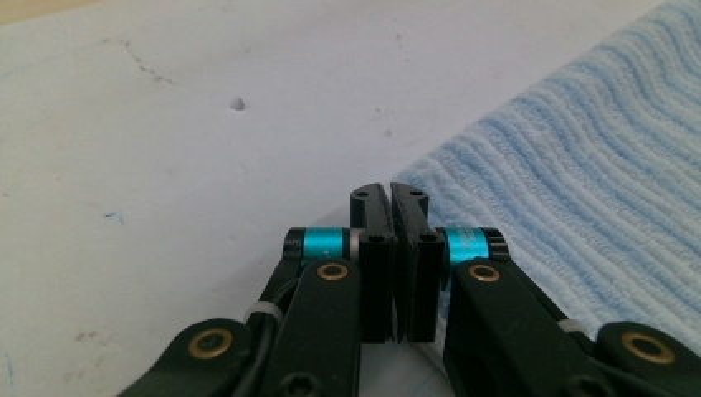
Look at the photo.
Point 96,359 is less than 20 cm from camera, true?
yes

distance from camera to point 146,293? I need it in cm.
10.0

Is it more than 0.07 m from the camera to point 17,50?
yes

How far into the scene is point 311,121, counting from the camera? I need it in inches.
5.5

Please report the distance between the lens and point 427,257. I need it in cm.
7.6

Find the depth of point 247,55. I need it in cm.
15.6

